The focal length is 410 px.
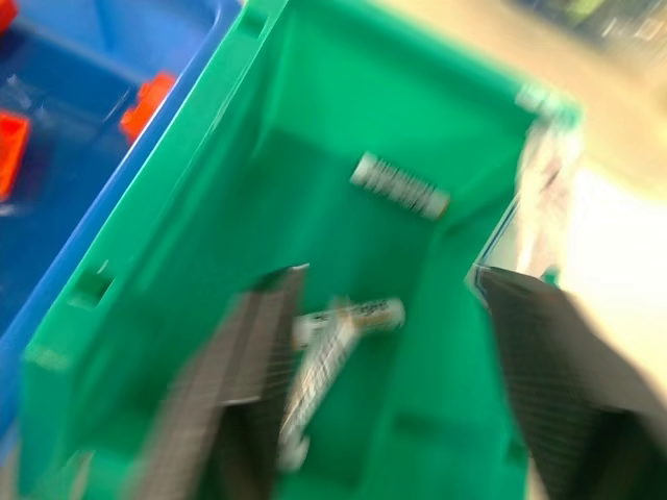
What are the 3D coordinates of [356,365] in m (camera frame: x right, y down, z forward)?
(0.013, 0.052, 0.185)

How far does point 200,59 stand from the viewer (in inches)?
5.23

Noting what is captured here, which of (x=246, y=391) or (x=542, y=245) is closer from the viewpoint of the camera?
(x=246, y=391)

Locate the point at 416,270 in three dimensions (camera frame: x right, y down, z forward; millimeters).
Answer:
(45, 11, 211)

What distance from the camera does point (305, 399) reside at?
0.17 m

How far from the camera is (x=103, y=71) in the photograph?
0.630 feet

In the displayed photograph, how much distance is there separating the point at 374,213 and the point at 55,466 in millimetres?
164

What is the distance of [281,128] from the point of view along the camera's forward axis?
0.689 ft

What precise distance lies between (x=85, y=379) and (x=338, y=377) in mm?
109

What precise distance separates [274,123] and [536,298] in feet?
0.54

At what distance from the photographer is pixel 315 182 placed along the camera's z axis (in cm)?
20.9

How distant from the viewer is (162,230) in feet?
0.35

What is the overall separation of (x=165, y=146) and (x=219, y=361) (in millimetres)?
69

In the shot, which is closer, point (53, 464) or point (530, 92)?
point (53, 464)

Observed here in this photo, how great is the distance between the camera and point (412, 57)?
15.4 cm

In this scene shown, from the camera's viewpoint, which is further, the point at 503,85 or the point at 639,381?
the point at 503,85

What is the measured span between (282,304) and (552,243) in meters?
0.11

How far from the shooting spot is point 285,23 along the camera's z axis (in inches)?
5.84

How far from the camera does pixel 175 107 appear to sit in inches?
4.88

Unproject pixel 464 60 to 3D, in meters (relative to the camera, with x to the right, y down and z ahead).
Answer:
(0.051, -0.071, 0.153)

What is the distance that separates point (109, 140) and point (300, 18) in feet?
0.33

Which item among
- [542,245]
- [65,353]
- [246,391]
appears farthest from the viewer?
[542,245]

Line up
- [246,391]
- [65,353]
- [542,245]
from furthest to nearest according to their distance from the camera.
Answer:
1. [542,245]
2. [65,353]
3. [246,391]
